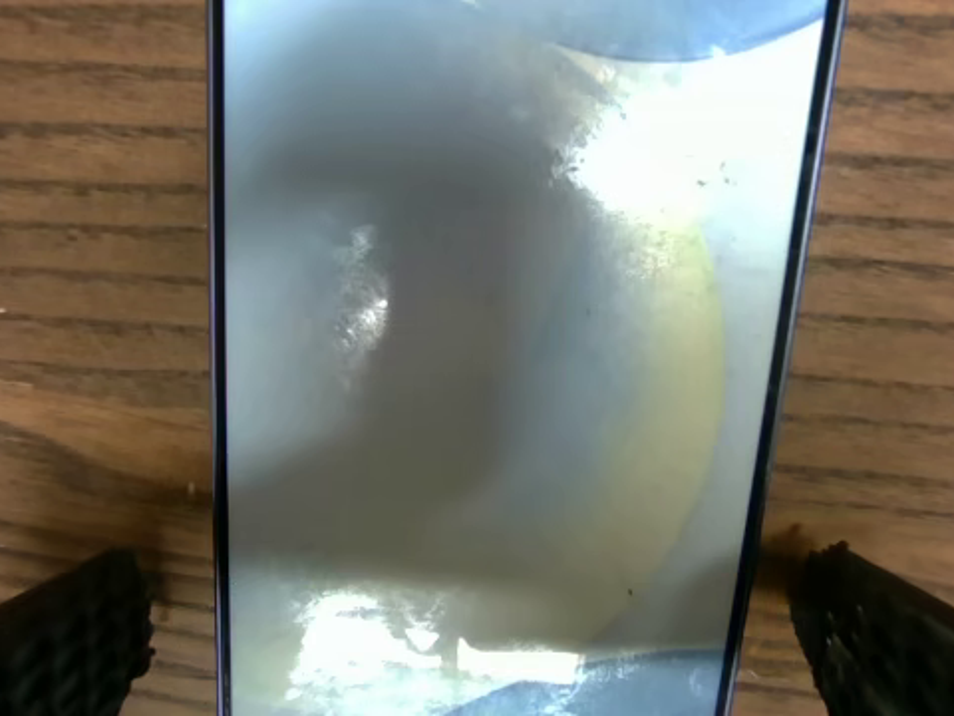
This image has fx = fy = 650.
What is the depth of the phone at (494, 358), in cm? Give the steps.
Actual size ≈ 8.3 cm
Endpoints: (213, 358), (786, 358)
Apparent size = 786 − 213 = 573 px
Depth = focal length × actual size / apparent size = 650 × 8.3 / 573 = 9.4 cm
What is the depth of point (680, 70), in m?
0.09
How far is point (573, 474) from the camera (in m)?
0.10
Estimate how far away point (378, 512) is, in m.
0.10
